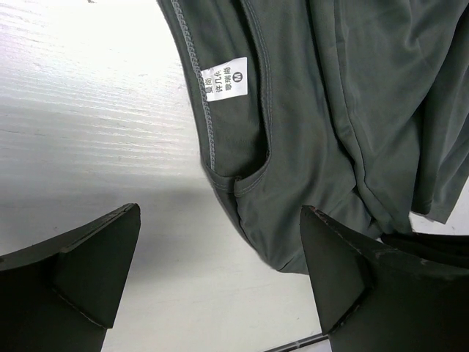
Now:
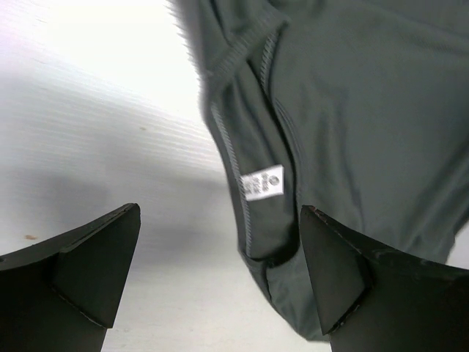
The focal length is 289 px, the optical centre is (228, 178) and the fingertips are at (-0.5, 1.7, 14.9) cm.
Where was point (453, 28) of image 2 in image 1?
out of view
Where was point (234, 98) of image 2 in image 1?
out of view
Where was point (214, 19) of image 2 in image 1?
out of view
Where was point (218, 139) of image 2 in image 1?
[173, 22]
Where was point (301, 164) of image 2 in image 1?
[266, 64]
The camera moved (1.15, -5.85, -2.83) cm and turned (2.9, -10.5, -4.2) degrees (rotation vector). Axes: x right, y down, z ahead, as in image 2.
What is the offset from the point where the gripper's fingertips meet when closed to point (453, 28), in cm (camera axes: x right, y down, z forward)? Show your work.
Same point in image 1: out of view, so can't triangulate
Depth by eye ≈ 23.3 cm
Right of the camera ≈ 18.3 cm
Down from the camera ≈ -12.3 cm
From the fingertips = (right, down, depth) − fingertips = (18.3, -12.3, 23.3) − (-0.5, 1.7, 14.9) = (18.8, -14.0, 8.4) cm
Would closing now pinch that exact spot? no
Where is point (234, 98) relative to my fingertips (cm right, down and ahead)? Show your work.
Same point in image 1: out of view, so can't triangulate
Depth by eye ≈ 19.5 cm
Right of the camera = (x − centre x) × depth ÷ focal length = (234 − 228) × 19.5 ÷ 289 = 0.4 cm
Down from the camera = (y − centre y) × depth ÷ focal length = (98 − 178) × 19.5 ÷ 289 = -5.4 cm
From the fingertips = (right, down, depth) − fingertips = (0.4, -5.4, 19.5) − (-0.5, 1.7, 14.9) = (0.9, -7.1, 4.6) cm
Would closing now pinch that exact spot? no
